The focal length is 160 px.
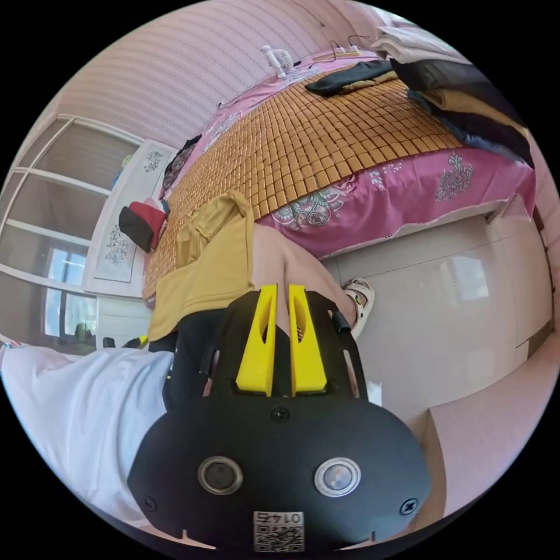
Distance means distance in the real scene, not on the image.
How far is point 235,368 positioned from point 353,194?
14.38 inches

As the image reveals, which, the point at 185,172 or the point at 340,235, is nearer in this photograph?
the point at 340,235

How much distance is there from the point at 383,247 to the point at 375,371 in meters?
0.59

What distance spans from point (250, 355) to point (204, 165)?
1083 mm

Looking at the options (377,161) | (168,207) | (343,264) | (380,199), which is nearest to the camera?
(377,161)

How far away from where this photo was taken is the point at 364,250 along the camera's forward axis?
73.3 centimetres

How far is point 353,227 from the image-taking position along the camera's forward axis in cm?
39.4

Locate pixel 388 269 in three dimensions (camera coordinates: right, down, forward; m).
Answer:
(0.500, -0.070, 0.668)

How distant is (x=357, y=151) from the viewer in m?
0.26

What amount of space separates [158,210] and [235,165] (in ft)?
2.48

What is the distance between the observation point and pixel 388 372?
1.958 ft

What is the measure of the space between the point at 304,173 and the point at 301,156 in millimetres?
73

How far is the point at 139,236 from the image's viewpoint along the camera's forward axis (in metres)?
0.86

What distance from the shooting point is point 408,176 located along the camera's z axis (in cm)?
22.8

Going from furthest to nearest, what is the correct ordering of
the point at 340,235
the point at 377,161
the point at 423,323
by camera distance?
the point at 423,323
the point at 340,235
the point at 377,161

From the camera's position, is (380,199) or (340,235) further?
(340,235)

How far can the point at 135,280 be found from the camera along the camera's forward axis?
1.09 m

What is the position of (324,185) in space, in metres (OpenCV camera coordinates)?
(0.089, -0.208, 0.299)

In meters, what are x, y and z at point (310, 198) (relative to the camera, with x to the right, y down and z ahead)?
(0.065, -0.192, 0.330)

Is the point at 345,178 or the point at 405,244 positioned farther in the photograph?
the point at 405,244

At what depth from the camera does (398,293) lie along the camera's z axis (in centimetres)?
63.1

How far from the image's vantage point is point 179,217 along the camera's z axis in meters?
0.75

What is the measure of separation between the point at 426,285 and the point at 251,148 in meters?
0.93
